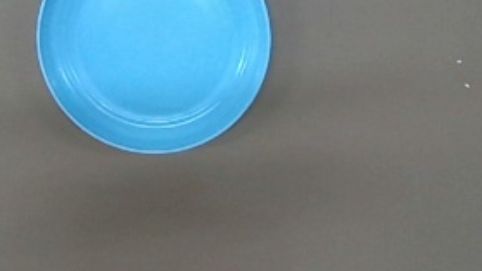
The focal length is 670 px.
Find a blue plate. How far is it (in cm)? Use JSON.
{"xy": [154, 31], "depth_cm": 58.5}
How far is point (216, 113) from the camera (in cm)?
58.8
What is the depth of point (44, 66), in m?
0.567
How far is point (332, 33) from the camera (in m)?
0.594
